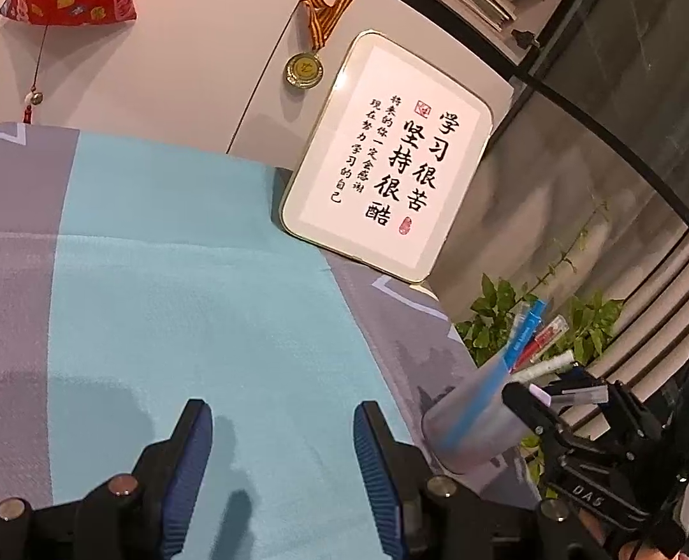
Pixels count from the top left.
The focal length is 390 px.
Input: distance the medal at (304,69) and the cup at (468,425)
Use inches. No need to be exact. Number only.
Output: 23
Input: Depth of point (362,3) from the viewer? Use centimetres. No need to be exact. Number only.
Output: 54
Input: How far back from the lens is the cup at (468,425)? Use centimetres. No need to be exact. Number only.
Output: 27
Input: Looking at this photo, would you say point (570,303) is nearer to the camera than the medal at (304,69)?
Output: no
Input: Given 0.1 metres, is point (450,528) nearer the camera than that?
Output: yes
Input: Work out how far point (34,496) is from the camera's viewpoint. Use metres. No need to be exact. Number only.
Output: 0.12
